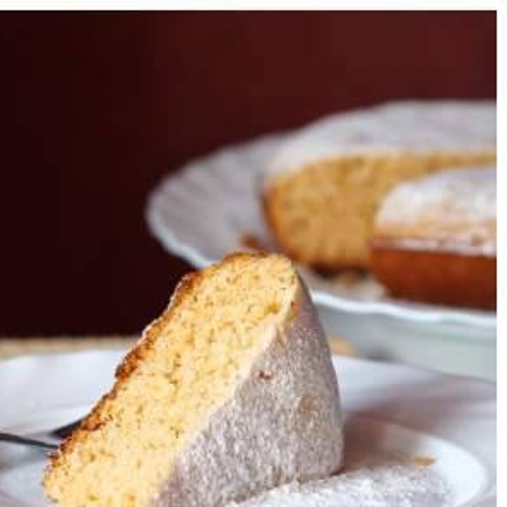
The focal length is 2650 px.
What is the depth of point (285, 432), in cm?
73.6
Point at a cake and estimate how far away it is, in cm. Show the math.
Pixel: (363, 172)
Edge pixels: (269, 226), (492, 101)
Span in the image = √((492 − 269)² + (226 − 101)²) = 256 px
Real span ≈ 10.1 cm
Distance from the camera = focal length × real span ÷ span in the image = 2650 × 10.1 ÷ 256 = 104.6 cm
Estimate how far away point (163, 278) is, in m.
1.122
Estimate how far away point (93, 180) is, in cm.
109.2
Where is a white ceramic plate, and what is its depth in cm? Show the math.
Pixel: (233, 213)
Edge pixels: (165, 182), (490, 333)
Span in the image = √((490 − 165)² + (333 − 182)²) = 358 px
Real span ≈ 13.9 cm
Distance from the camera = focal length × real span ÷ span in the image = 2650 × 13.9 ÷ 358 = 102.9 cm
